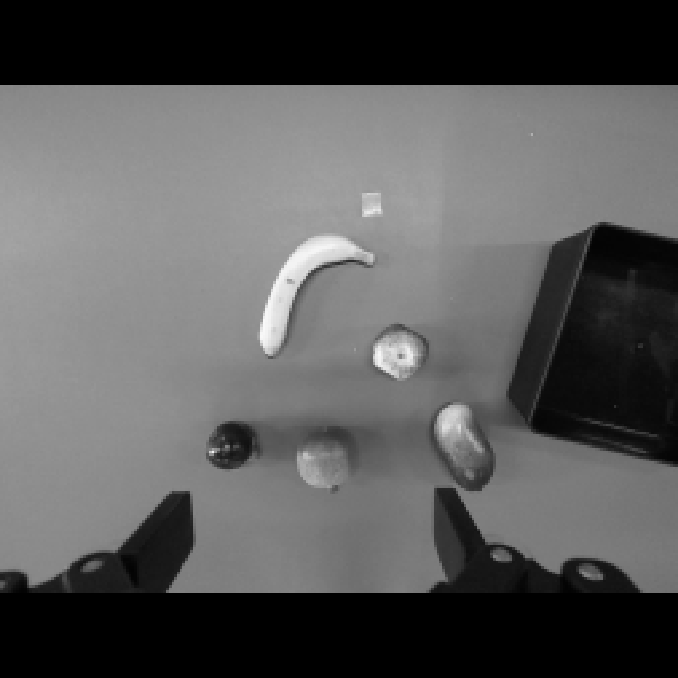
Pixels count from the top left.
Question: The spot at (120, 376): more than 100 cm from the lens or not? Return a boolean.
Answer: False

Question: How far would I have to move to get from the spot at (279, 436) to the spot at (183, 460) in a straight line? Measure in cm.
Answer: Roughly 14.6 cm

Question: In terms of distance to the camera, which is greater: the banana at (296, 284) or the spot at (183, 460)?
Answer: The spot at (183, 460)

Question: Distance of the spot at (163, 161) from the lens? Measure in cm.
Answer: Roughly 52.5 cm

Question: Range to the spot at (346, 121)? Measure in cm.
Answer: Roughly 51.1 cm

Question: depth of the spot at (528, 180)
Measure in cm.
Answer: Roughly 51.6 cm

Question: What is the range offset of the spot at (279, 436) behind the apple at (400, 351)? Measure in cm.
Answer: Roughly 9.0 cm

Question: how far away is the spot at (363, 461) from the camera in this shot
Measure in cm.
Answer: Roughly 58.3 cm

